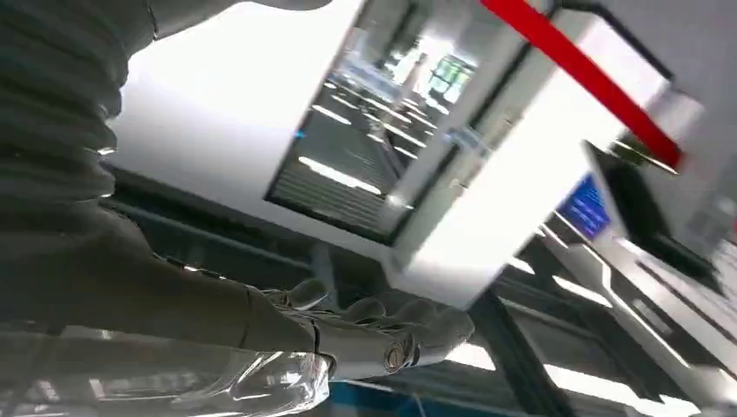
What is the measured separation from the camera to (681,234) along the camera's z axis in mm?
871

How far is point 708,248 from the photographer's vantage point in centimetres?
90.3

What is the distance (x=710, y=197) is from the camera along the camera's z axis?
839mm

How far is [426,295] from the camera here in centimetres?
380.5
